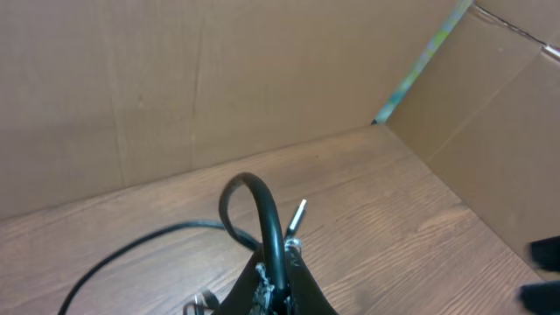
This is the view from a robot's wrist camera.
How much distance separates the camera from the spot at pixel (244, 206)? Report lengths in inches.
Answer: About 26.5 in
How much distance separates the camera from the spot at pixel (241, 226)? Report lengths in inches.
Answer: About 25.0 in
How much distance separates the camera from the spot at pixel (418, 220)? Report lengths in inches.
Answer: About 31.2 in
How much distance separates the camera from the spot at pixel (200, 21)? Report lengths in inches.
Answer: About 17.4 in
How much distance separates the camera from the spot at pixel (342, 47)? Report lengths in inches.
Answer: About 25.9 in
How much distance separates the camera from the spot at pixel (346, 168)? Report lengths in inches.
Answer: About 33.7 in
